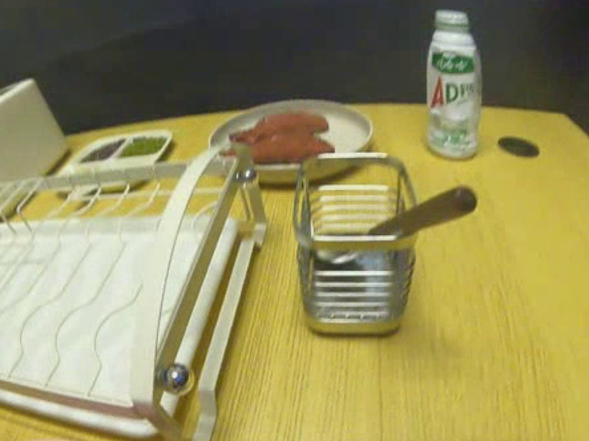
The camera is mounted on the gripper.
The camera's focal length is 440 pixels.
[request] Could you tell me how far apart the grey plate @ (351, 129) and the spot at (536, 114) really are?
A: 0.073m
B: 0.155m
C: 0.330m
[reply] C
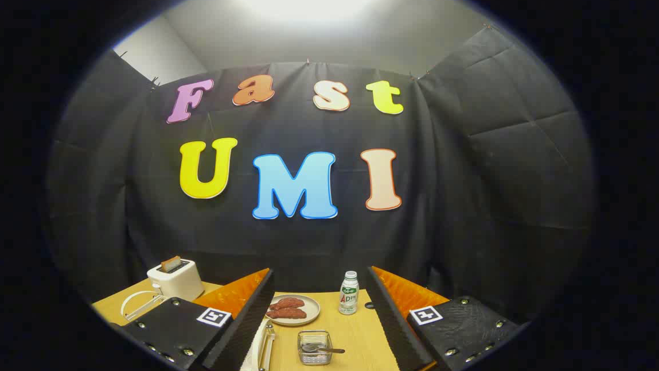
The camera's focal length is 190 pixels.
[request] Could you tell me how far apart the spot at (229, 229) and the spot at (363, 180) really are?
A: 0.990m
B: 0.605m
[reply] B
